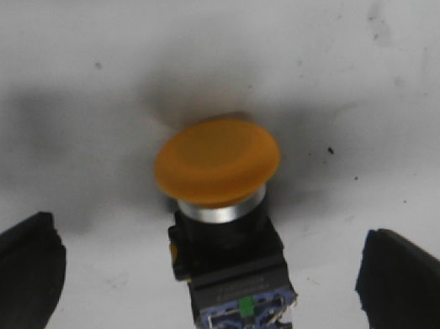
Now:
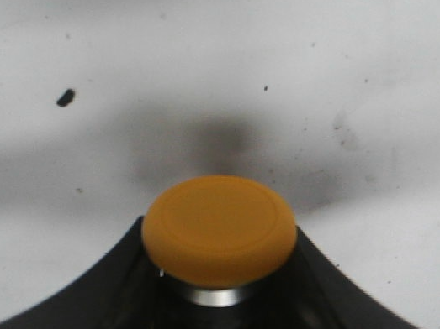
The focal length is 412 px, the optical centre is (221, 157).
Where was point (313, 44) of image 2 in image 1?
out of view
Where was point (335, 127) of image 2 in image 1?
[370, 18]
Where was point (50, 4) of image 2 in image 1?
out of view
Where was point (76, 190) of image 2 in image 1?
[96, 65]
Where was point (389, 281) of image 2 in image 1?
[405, 200]
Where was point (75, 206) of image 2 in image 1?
[93, 84]
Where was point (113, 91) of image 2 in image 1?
out of view
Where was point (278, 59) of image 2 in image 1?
out of view
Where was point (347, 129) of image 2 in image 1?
[382, 21]
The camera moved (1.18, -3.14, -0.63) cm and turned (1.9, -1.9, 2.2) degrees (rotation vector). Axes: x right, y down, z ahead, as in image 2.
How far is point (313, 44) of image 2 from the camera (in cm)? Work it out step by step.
In image 1: out of view, so can't triangulate
Depth by eye: about 12.3 cm
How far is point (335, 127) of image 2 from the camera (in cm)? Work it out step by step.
In image 1: (370, 18)
Lens distortion: small
Corrected for the turn = (370, 18) rotated by (-1.9, 1.9, -2.2) degrees = (379, 26)
Parallax in y = 26 - 127 = -101 px
Pixels from centre = 26 - 157 = -131 px
Depth = (focal length * move down - pixels from centre * move ahead) / parallax = (412 * (-3.14) - (-131) * (-0.63)) / (-101) = (-1293.68 - 82.53) / (-101) = -1376.21 / (-101) = 13.6 cm
